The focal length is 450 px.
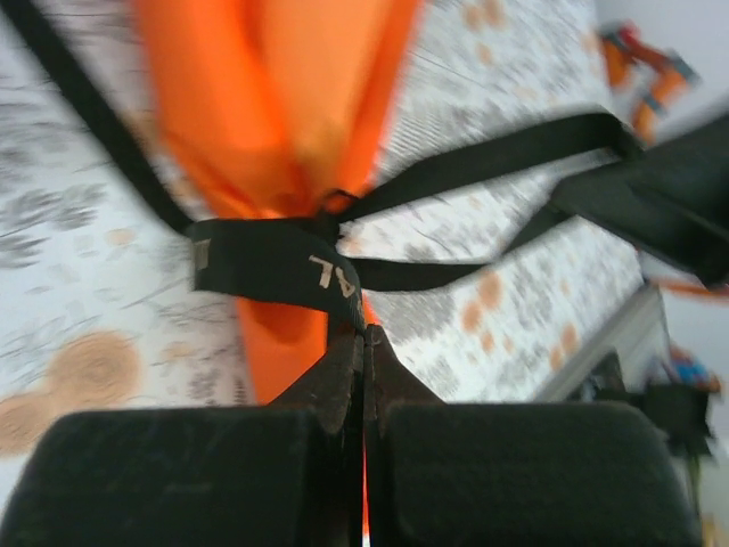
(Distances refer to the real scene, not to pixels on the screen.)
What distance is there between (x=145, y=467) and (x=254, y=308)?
230mm

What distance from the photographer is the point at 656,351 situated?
763 mm

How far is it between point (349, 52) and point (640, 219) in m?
0.16

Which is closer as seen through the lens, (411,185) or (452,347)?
(411,185)

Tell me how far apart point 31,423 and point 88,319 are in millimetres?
59

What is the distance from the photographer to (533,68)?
20.97 inches

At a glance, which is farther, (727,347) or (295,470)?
(727,347)

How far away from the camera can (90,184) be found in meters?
0.25

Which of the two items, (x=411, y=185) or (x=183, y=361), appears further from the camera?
(x=183, y=361)

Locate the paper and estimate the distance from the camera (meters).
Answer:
[273,103], 0.245 meters

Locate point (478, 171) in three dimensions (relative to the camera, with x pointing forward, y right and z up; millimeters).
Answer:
(185, 49, 43)

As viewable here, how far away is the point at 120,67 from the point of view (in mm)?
259

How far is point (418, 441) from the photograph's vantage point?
0.03 metres

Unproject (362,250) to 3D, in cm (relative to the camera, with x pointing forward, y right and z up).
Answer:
(36.9, 0.2, 2.0)

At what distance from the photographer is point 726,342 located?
28.93 inches

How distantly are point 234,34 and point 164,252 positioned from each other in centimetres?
13.1

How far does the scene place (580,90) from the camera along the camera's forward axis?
603 millimetres

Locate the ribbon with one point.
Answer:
(279, 268)

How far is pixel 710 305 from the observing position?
0.73 metres
